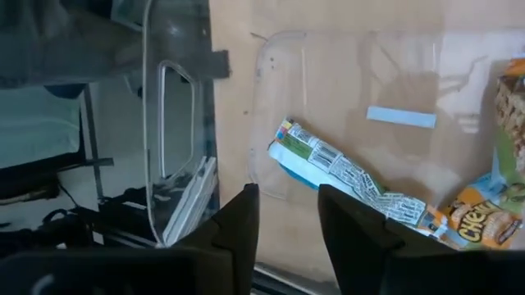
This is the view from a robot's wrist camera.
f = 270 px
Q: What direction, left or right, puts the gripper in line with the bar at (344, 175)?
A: Right.
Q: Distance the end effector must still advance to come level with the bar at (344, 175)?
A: 86 millimeters.
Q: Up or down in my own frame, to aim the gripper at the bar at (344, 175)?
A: Down.
